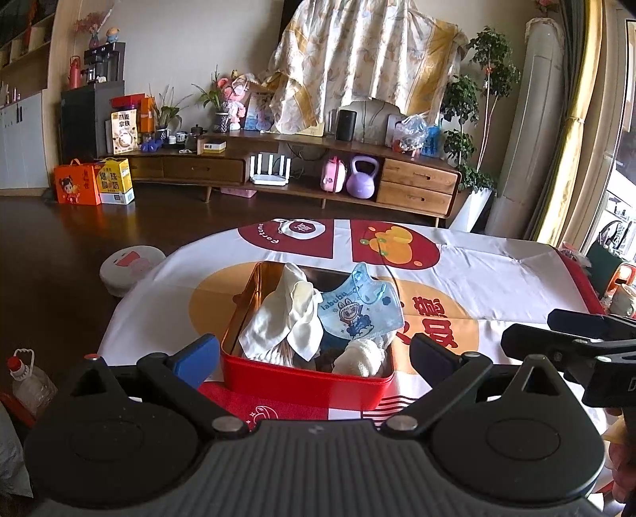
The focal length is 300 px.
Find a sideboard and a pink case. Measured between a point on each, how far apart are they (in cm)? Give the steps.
Sideboard: at (192, 171), depth ≈ 174.6 cm
Pink case: at (331, 174), depth ≈ 176.1 cm
Difference across the image ≈ 89.4 cm
Depth difference = 176.1 − 174.6 = 1.5 cm
Total distance = √(difference across the image² + depth difference²) = √(89.4² + 1.5²) = 89.4 cm
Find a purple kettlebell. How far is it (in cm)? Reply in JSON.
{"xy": [361, 177], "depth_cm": 176.1}
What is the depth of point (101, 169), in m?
1.583
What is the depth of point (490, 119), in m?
1.587
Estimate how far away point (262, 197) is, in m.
2.046
